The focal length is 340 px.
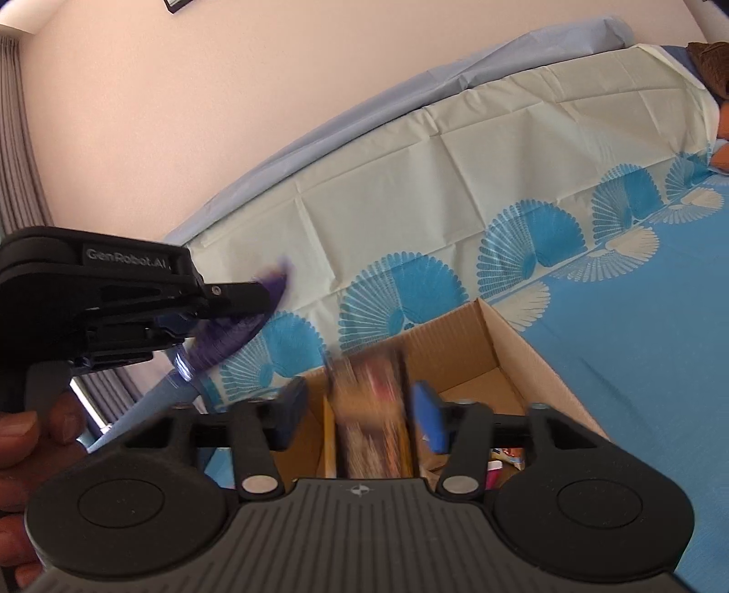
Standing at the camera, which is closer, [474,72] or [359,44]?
[474,72]

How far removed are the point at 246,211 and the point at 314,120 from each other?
11.89 inches

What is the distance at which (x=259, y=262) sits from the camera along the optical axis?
69.4 centimetres

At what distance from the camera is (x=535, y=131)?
0.593 m

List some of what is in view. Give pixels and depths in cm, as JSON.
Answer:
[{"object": "blurred yellow-brown packet", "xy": [374, 411], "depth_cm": 11.9}, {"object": "box", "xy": [456, 338], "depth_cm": 40.8}, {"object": "purple packet", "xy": [228, 333], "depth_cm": 16.4}]

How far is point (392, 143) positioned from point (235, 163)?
1.404ft

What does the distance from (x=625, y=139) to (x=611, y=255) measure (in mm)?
330

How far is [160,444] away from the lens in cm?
7.2

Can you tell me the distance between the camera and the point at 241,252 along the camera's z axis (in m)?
0.698

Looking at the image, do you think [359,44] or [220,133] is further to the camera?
[220,133]

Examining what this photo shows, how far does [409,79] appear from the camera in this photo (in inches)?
28.01

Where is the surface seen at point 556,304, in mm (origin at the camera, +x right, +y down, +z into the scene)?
(335, -1, 510)

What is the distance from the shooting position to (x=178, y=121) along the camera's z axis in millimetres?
775

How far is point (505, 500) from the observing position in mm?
50

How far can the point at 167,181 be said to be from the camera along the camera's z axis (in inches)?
32.23

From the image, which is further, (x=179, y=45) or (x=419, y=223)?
(x=179, y=45)

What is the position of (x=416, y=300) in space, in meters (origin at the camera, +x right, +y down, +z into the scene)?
(0.112, -0.009, 0.662)

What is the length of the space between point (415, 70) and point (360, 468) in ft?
2.968
